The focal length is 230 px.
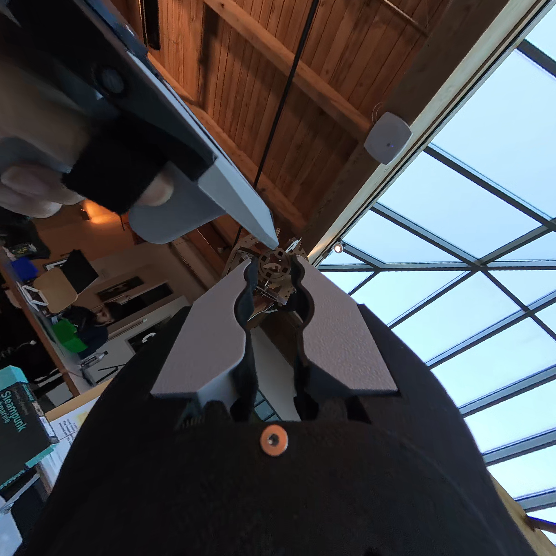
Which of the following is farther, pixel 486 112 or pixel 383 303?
pixel 383 303

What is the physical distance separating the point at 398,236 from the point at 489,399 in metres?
2.82

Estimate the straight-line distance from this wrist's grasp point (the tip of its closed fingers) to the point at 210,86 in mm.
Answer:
4039

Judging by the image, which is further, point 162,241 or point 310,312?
point 162,241

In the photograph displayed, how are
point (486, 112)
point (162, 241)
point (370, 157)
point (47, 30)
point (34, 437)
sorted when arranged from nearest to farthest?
point (47, 30) < point (162, 241) < point (34, 437) < point (370, 157) < point (486, 112)

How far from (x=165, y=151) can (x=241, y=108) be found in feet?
11.74

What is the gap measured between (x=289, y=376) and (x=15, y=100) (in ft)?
15.88

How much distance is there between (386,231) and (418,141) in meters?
1.71

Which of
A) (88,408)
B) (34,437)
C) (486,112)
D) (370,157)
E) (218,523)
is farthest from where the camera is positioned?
(486,112)

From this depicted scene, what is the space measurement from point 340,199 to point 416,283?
8.200ft

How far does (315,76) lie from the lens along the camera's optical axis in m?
2.15

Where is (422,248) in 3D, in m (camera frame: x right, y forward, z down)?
(2.114, 3.402, -0.437)

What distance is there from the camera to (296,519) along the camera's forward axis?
40 millimetres

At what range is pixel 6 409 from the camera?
449mm

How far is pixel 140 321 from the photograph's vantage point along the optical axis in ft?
13.78

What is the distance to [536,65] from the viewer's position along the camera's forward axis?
1.81 meters

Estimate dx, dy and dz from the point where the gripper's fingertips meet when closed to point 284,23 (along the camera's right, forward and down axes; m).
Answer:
(0.062, 2.015, -2.352)

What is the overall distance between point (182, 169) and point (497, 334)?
15.485 ft

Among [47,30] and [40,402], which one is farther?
[40,402]

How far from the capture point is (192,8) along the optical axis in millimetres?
2770

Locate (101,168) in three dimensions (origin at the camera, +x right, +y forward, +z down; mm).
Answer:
(-67, 88, -42)

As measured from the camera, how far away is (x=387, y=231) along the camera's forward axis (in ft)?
11.07

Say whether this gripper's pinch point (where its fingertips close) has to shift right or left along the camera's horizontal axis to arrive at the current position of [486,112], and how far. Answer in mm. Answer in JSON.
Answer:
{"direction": "right", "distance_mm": 1892}

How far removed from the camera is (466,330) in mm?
3584

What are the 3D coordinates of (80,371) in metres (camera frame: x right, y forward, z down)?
(-1.554, 1.839, 0.734)

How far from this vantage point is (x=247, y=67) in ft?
8.61

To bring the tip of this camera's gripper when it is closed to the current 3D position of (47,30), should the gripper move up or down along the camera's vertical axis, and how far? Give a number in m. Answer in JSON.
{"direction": "up", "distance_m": 0.053}
